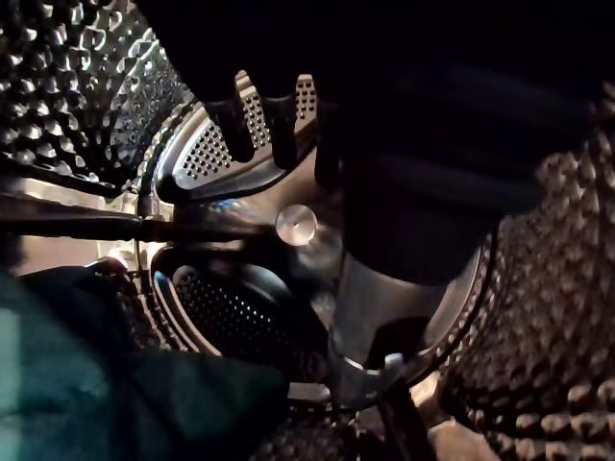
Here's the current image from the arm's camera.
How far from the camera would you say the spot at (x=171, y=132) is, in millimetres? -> 472 millimetres
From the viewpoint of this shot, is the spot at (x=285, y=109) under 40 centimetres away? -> Yes
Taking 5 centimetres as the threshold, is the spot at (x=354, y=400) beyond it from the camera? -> Yes
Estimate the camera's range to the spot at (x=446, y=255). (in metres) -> 0.082 metres
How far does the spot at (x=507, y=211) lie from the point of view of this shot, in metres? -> 0.073 metres
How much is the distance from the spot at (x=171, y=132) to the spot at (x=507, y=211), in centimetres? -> 51.5 centimetres
